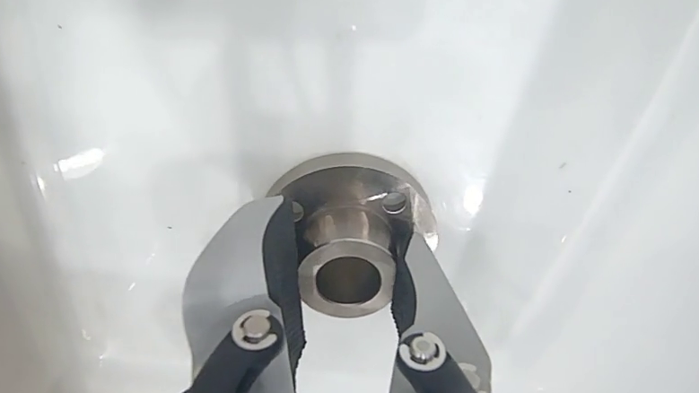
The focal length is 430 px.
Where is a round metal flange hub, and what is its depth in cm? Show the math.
Pixel: (350, 200)
Endpoints: (335, 154), (383, 306)
Apparent size = √((383 - 335)² + (306 - 154)²) = 159 px
Physical size ≈ 4.7 cm
Distance = focal length · physical size / apparent size = 430 · 4.7 / 159 = 12.7 cm
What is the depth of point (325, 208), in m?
0.123
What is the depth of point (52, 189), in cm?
12.6
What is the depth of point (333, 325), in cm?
16.2
